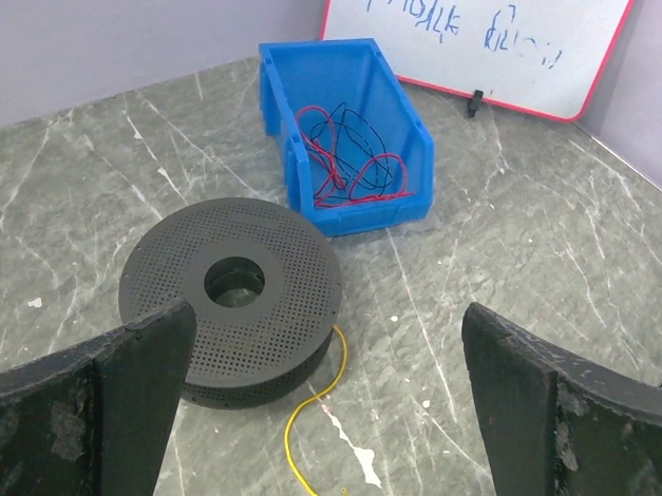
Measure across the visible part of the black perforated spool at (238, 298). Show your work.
True size: about 20.7 cm
Edge pixels: (172, 214), (304, 380)
Size in the image = sqrt((304 - 172)^2 + (380 - 214)^2) = 212 px
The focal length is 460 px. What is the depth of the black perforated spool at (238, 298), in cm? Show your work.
Depth = focal length * true size / size in the image = 460 * 20.7 / 212 = 44.9 cm
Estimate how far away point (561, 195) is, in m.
0.641
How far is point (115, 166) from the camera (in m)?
0.560
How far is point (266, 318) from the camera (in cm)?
40.4
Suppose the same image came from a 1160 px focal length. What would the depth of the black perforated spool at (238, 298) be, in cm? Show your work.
Depth = focal length * true size / size in the image = 1160 * 20.7 / 212 = 113.3 cm
